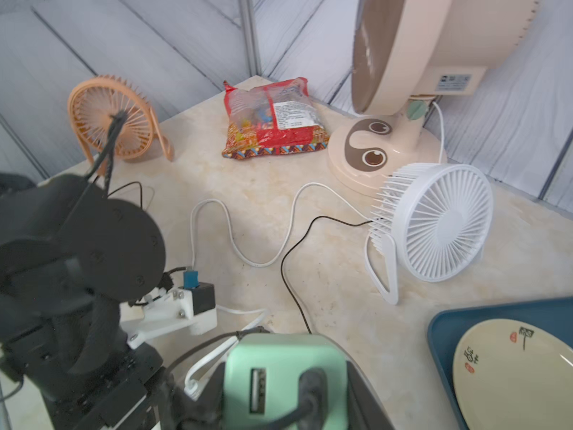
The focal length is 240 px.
(1) From where the camera is, is the small white desk fan at (437, 224) the more distant one compared to the spot at (425, 145)? (Y/N)
Solution: N
(2) How far is the small white desk fan at (437, 224) to the spot at (156, 198)? Roughly is fine.
Solution: around 43 cm
(3) Please report the distance between the lens and the mint-green adapter at (280, 357). Roughly is fine.
Solution: around 8 cm
(4) Of the spot at (478, 257) and the spot at (239, 137), which sits deeper in the scene?
Solution: the spot at (239, 137)
(5) What's the depth to the spot at (293, 390)? Roughly is fine.
Solution: around 7 cm
